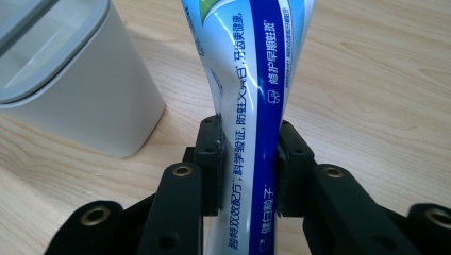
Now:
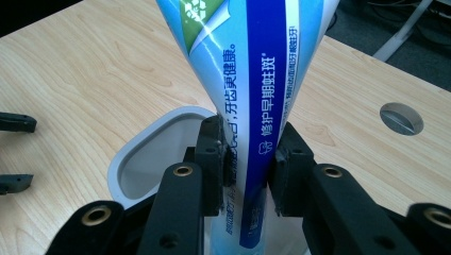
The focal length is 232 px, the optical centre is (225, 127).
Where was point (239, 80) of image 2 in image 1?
moved
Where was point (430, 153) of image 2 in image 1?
out of view
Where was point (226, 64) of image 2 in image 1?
moved
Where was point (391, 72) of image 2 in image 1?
out of view
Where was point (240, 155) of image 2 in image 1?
moved
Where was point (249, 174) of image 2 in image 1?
moved
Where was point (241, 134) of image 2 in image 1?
moved
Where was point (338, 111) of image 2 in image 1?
out of view
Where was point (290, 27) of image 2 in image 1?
moved
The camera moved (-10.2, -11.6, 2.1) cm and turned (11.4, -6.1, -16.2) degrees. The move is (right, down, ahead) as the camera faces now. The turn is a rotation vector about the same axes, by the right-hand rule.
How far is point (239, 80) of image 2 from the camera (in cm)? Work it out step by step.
In image 1: it moved, so can't triangulate
Depth by eye ≈ 7.1 cm
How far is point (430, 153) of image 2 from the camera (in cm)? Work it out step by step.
In image 1: out of view, so can't triangulate
Depth by eye ≈ 25.8 cm
